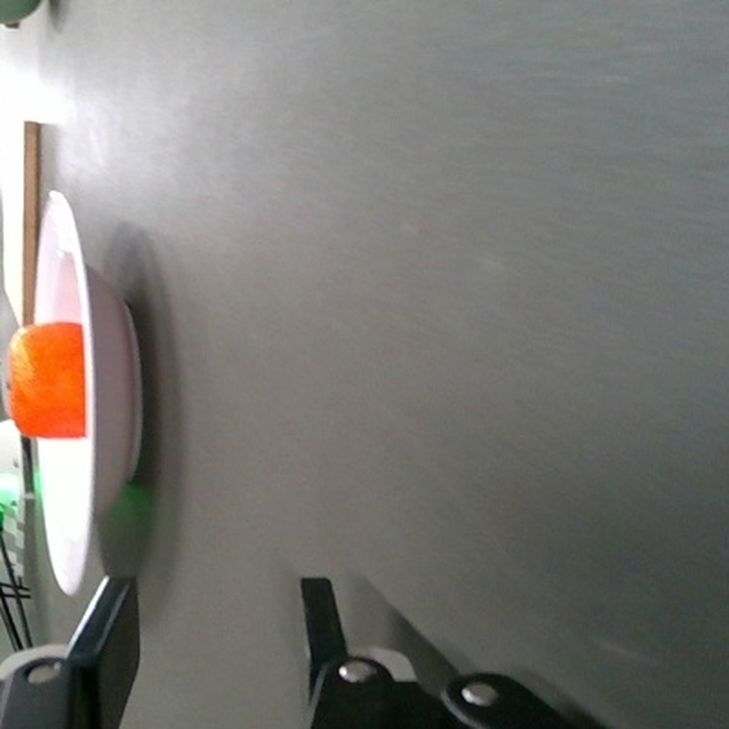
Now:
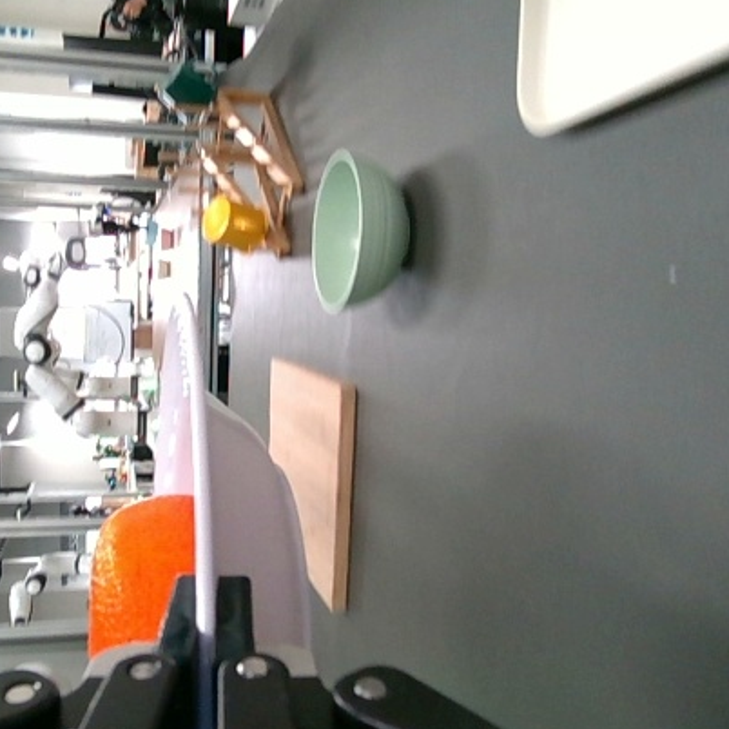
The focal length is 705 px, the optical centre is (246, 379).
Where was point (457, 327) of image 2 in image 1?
[65, 19]
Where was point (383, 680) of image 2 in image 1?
on the gripper
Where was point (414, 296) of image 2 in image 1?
[54, 9]
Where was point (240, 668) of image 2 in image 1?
on the gripper
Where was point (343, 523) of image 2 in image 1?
[30, 252]
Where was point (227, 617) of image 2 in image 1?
on the gripper
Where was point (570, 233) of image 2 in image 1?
out of view
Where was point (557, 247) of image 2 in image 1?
out of view
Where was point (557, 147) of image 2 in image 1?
out of view
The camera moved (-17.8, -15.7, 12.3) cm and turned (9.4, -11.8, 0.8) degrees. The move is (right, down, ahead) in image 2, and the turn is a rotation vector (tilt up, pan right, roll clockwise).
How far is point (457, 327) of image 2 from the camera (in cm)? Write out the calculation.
Same point in image 1: (65, 19)
Lens distortion: small
Without the rotation = (65, 19) rotated by (-9.4, 11.8, -0.8) degrees = (217, 164)
Disparity in x = 217 - 457 = -240 px
Pixels from centre = 217 - 246 = -29 px
Depth = (focal length * move right - pixels from centre * move ahead) / disparity = (705 * (-17.8) - (-29) * 12.3) / (-240) = (-12549 - (-356.7)) / (-240) = -12192.3 / (-240) = 50.8 cm
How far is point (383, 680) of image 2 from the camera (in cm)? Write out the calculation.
Same point in image 1: it moves with the camera, so can't triangulate
Depth by eye ≈ 11.1 cm
